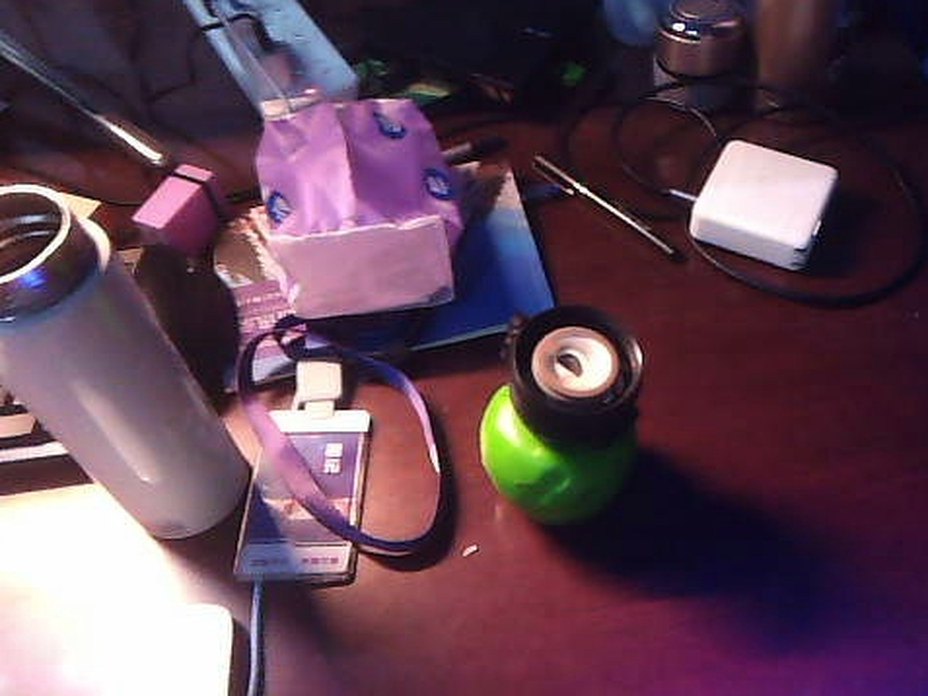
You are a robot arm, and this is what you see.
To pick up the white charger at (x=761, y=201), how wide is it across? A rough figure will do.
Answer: approx. 79 mm
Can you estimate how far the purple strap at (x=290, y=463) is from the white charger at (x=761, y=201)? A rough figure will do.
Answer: approx. 337 mm
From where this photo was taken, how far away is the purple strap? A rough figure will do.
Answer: approx. 497 mm
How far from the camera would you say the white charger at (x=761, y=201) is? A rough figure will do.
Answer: approx. 580 mm
